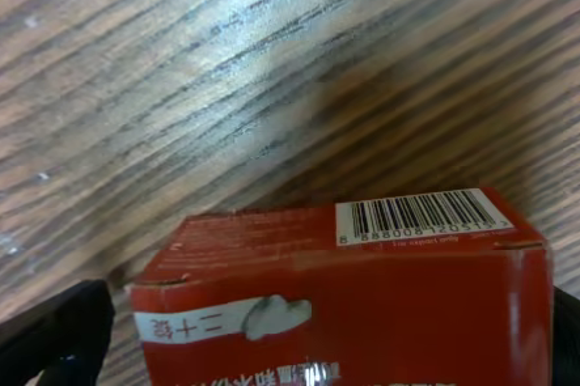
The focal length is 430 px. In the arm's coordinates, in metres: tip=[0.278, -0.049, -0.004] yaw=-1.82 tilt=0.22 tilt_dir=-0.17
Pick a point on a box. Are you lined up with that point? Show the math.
Box: at (380, 292)
Spot straight below the gripper: (306, 304)
Gap right in the picture ≈ 0.012 m
Gap up in the picture ≈ 0.017 m
Picture right, in the arm's axes = (cos(yaw), sin(yaw)) = (cos(-1.82), sin(-1.82)) = (-0.247, -0.969)
Picture up, in the arm's axes = (-sin(yaw), cos(yaw)) = (0.969, -0.247)
Move = gap right · picture right + gap up · picture up = 0.012 · (-0.247, -0.969) + 0.017 · (0.969, -0.247) = (0.014, -0.016) m
Target = tip + move = (0.278, -0.049) + (0.014, -0.016) = (0.292, -0.065) m
Length of the move = √(0.014² + (-0.016)²) = 0.021 m
Lined up (within 0.02 m)? 0.021 ≥ 0.02, so no
